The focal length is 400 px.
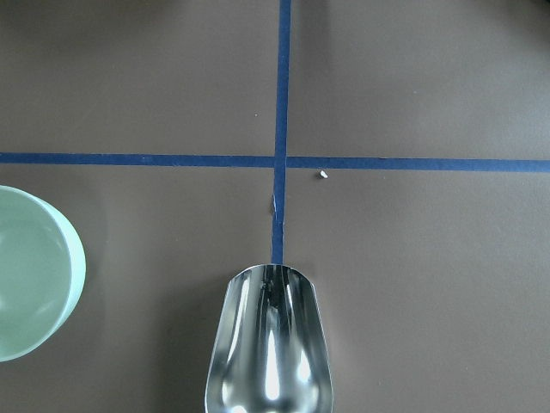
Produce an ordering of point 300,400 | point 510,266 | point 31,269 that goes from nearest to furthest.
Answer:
point 300,400, point 510,266, point 31,269

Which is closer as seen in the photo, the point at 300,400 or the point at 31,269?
the point at 300,400

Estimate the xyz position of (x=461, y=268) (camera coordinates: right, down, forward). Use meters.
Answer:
(0.155, 0.053, 0.334)

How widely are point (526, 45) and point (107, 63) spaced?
0.370 metres

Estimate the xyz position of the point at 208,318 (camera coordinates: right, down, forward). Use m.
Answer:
(-0.059, 0.099, 0.346)

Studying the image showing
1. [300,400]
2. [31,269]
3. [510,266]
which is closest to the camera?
[300,400]

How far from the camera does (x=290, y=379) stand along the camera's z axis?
1.027 feet

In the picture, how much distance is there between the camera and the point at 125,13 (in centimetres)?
36.5

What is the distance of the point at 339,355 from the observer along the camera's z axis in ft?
1.106

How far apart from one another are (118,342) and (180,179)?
15.4cm

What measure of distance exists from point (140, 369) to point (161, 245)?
0.358ft

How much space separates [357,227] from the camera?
1.120 ft

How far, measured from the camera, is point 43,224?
1.166 ft

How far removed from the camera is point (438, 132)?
341 mm

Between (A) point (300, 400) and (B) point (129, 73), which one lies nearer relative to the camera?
(A) point (300, 400)

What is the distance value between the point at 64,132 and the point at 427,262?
344 mm

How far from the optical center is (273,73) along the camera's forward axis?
1.158ft

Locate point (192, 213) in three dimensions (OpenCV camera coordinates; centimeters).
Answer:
(-7.4, 0.8, 35.2)

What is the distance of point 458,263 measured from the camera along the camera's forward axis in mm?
334

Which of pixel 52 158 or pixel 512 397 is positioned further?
pixel 52 158

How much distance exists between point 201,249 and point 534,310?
11.22 inches

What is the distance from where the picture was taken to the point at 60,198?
14.25 inches

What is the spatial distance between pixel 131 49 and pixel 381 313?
32.3 cm
